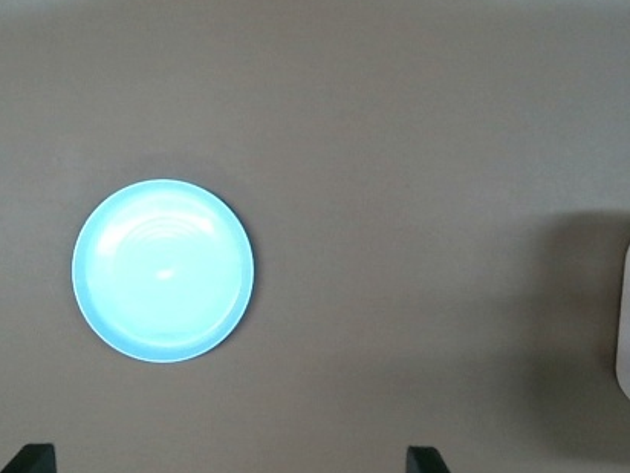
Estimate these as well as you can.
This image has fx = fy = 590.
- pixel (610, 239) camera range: 62.9 cm.
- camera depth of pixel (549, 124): 63.0 cm.
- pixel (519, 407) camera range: 62.0 cm.
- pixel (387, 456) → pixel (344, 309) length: 15.8 cm.
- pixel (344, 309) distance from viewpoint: 61.5 cm.
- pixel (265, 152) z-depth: 61.5 cm.
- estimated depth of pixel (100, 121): 60.8 cm.
